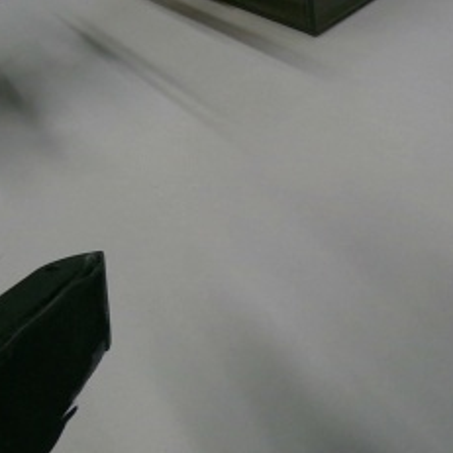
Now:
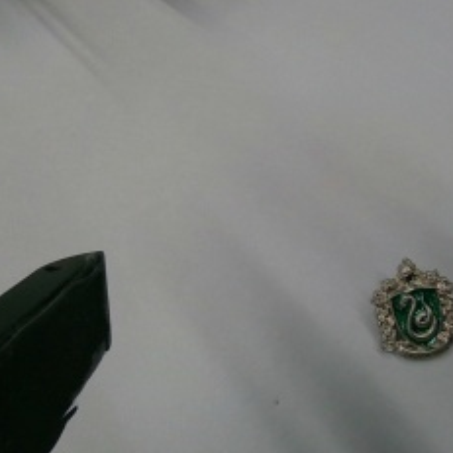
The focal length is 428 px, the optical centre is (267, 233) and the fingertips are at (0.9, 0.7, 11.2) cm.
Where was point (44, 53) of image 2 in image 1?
[156, 113]
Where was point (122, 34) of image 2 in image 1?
[238, 91]
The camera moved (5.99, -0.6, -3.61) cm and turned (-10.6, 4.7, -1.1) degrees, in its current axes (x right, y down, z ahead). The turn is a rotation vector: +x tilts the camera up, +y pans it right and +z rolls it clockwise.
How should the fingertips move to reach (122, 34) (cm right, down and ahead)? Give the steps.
Same point in image 1: (238, 91)
Lens distortion: small
With the camera's turn undone = (238, 91) rotated by (10.6, -4.7, 1.1) degrees = (202, -7)
Parallax in x = 202 - 122 = 80 px
Pixels from centre = 202 - 267 = -65 px
Depth = (focal length × move right - pixels from centre × move ahead) / parallax = (428 × 5.99 - (-65) × (-3.61)) / 80 = (2563.72 - 234.65) / 80 = 2329.07 / 80 = 29.1 cm
Right of the camera = (x - centre x) × depth / focal length = (122 - 267) × 29.1 / 428 = -9.9 cm
Down from the camera = (y - centre y) × depth / focal length = (34 - 233) × 29.1 / 428 = -13.5 cm
From the fingertips = (right, down, depth) - fingertips = (-9.9, -13.5, 29.1) - (0.9, 0.7, 11.2) = (-10.8, -14.2, 17.9) cm
Is that point where the fingertips would close? no
